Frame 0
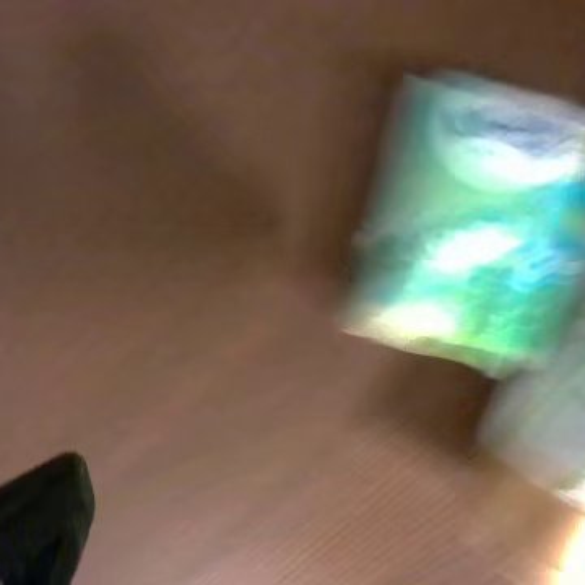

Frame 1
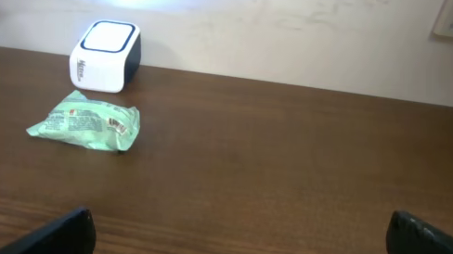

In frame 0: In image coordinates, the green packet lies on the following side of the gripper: right.
